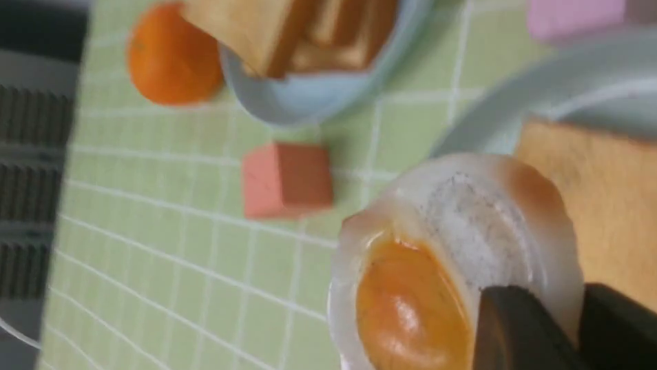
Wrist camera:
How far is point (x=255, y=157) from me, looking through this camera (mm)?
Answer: 333 millimeters.
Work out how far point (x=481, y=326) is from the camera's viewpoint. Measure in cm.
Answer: 10.7 centimeters.
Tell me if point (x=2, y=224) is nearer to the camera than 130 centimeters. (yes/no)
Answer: Yes.
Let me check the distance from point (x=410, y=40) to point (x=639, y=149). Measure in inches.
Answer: 5.7 inches.
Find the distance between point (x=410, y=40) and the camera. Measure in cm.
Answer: 29.7 centimeters.
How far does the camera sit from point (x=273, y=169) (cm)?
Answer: 32.2 centimeters.
